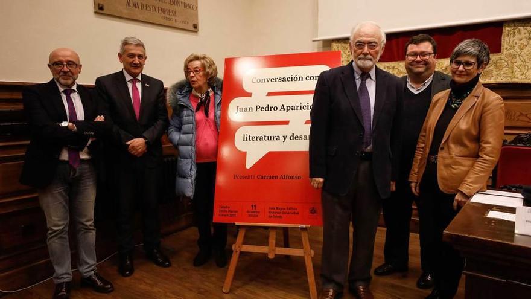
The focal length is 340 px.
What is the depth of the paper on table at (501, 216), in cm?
118.9
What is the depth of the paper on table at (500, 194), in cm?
157.9
